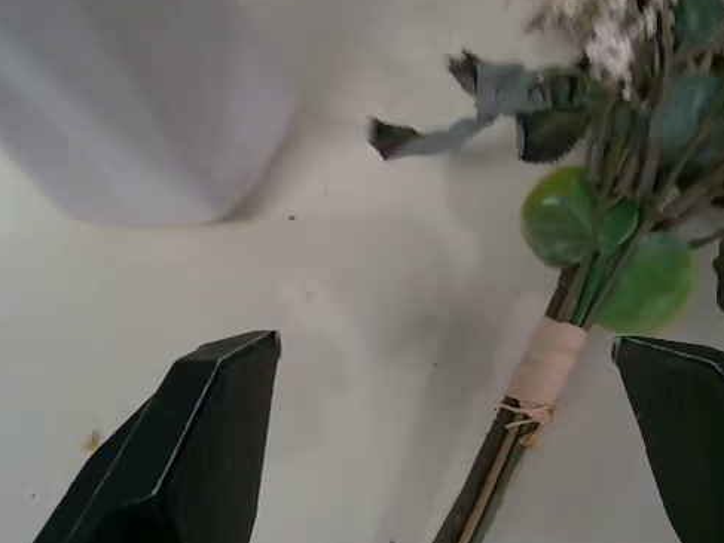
1. How far away from the viewer does the point at x=403, y=450 sit?
1) 17 cm 2) 10 cm
1)
2. does the point at x=364, y=243 sit closer to the lens than the tan-taped stem binding located at x=544, y=366 does
1) No 2) Yes
1)
3. When you look at this photo, can you tell me which of the two, the point at x=417, y=536 or the point at x=14, y=30, is positioned farther away from the camera that took it?
1) the point at x=417, y=536 2) the point at x=14, y=30
1)
4. How far off is the point at x=583, y=92 from whoever took this picture?
1) 14 cm 2) 22 cm 3) 6 cm 4) 9 cm
1)
5. Need to know the nearer one: the point at x=128, y=145 or the point at x=338, y=171.
1) the point at x=338, y=171 2) the point at x=128, y=145
2)
6. Estimate the true distance between the point at x=364, y=243 and the tan-taped stem binding located at x=544, y=366.
1) 14 cm 2) 7 cm 3) 2 cm 4) 3 cm
2)
7. Using depth, how far is the point at x=338, y=171 from the point at x=403, y=450?
1) 4 cm 2) 9 cm
2)
